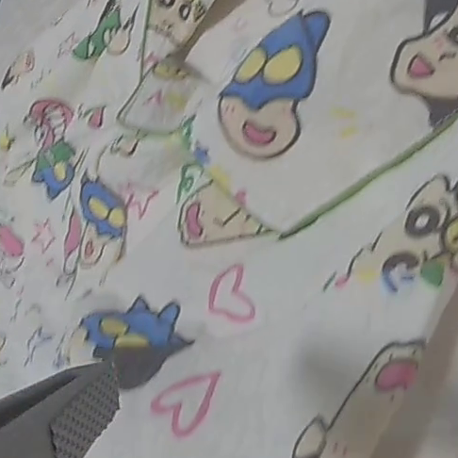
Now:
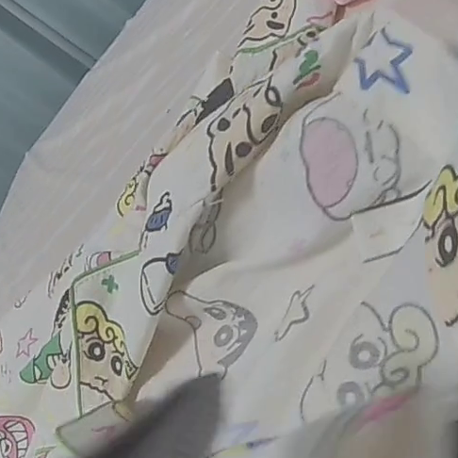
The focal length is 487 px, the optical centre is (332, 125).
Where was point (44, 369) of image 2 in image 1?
[99, 43]
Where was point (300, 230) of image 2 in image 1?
out of view
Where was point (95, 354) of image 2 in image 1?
[166, 2]
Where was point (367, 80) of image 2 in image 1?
out of view
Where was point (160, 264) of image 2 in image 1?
out of view
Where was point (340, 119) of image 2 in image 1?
out of view
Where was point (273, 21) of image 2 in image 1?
out of view
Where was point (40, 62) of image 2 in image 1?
out of view
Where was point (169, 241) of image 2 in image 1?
out of view
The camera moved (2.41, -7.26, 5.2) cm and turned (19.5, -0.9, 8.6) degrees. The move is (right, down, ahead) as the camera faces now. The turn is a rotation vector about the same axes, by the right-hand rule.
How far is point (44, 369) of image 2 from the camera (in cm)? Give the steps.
Match in image 1: (99, 43)
Lens distortion: too large to triangulate
Depth by eye ~ 25.4 cm
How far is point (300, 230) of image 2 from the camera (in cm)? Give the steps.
Match in image 1: out of view, so can't triangulate
Depth by eye ~ 16.6 cm
